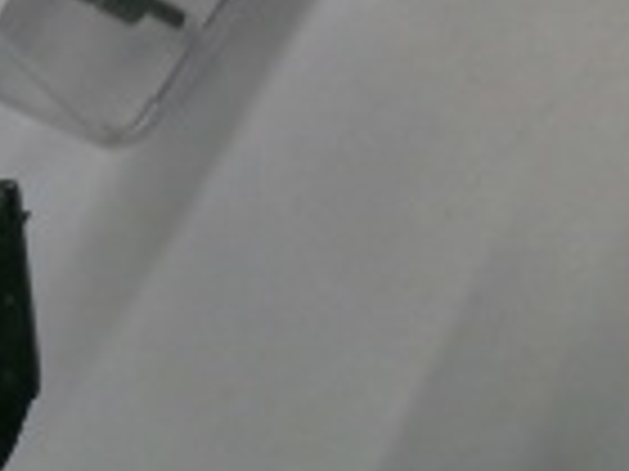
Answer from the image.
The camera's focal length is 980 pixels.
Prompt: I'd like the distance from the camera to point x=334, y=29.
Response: approximately 19.5 cm

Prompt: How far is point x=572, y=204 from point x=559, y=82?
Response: approximately 2.4 cm

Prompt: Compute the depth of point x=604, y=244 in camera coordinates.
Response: approximately 15.6 cm

